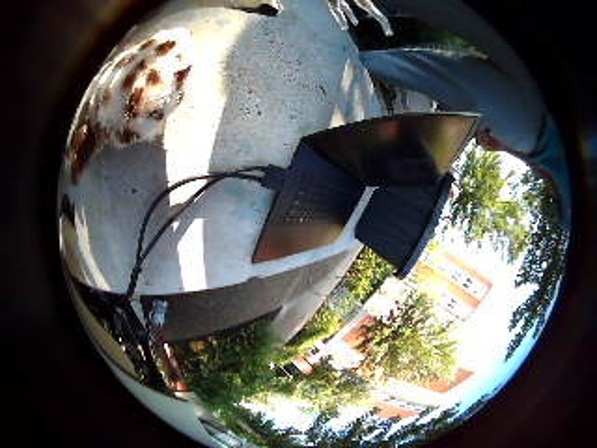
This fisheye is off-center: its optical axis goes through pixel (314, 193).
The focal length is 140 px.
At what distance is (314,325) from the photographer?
404.9 centimetres

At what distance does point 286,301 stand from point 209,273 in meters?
2.11

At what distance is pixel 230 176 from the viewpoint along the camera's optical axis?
147mm

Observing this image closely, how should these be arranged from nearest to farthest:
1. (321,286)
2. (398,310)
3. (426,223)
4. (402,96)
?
(426,223)
(402,96)
(321,286)
(398,310)

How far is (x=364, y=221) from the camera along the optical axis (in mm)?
629

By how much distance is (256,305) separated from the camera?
1.32 metres

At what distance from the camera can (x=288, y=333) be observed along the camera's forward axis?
3.24 metres

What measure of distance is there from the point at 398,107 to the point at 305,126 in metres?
0.89

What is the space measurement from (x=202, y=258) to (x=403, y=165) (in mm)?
390

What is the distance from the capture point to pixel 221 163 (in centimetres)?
14.2

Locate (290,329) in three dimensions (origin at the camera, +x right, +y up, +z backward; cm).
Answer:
(-60.0, -346.8, -309.4)

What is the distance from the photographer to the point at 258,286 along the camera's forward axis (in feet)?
3.89

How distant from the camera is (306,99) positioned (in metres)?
0.18

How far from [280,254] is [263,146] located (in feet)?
0.74

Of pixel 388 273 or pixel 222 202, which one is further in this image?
pixel 388 273

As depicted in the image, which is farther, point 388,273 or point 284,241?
point 388,273

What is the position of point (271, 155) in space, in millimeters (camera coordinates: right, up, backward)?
(-57, 70, -188)

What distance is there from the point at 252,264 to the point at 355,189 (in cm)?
34.3

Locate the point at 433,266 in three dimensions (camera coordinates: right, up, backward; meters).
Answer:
(4.827, -2.376, -4.109)

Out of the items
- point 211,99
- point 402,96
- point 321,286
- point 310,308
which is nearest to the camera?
point 211,99

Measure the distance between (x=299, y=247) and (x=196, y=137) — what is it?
0.30 m

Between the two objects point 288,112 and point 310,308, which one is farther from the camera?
point 310,308

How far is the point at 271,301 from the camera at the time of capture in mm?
1518
